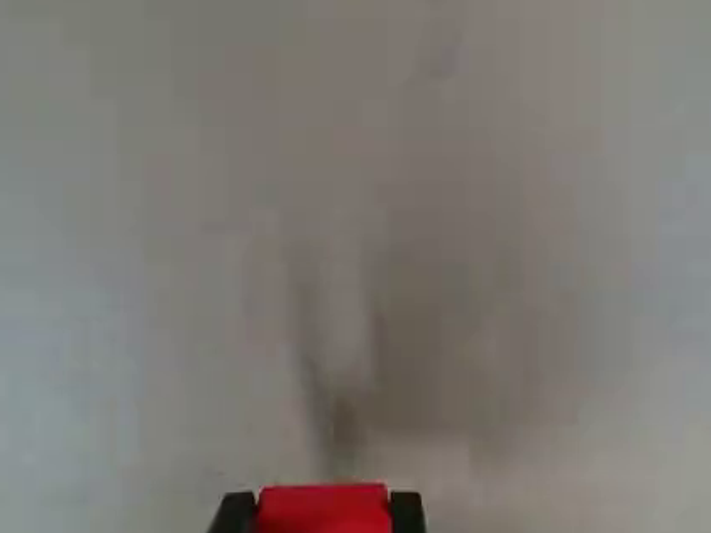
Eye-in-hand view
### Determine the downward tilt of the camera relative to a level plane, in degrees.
77

